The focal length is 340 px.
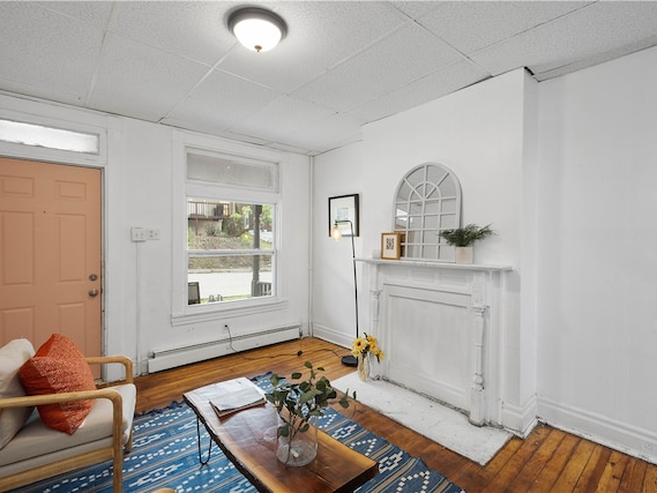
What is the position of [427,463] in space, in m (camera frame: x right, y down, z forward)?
(0.61, 1.33, 2.07)

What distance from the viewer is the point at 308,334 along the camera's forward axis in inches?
190

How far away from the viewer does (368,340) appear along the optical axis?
3.15 m

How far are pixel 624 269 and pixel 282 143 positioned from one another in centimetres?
353

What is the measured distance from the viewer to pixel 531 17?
1.83 meters

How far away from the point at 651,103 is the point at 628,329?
1.43 metres

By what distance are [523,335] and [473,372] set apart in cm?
45

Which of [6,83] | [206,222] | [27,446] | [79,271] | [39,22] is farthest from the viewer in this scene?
[206,222]

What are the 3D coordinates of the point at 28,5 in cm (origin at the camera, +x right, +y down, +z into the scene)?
(-157, -127, 182)

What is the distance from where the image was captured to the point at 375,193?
3375mm

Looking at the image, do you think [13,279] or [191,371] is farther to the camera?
[191,371]

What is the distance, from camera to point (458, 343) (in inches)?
106

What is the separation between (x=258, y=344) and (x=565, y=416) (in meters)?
3.16

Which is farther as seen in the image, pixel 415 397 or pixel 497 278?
pixel 415 397

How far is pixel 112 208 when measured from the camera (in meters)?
3.32

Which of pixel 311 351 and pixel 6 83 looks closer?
pixel 6 83

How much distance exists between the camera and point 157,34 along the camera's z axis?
6.72ft

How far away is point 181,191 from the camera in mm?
3744

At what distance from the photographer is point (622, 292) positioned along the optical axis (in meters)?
2.16

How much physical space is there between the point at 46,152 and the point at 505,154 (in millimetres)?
3772

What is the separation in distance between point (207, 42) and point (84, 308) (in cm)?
263

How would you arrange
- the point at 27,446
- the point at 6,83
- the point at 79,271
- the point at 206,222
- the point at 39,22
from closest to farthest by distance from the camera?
the point at 27,446 → the point at 39,22 → the point at 6,83 → the point at 79,271 → the point at 206,222

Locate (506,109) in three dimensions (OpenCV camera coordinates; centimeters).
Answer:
(129, -100, 244)
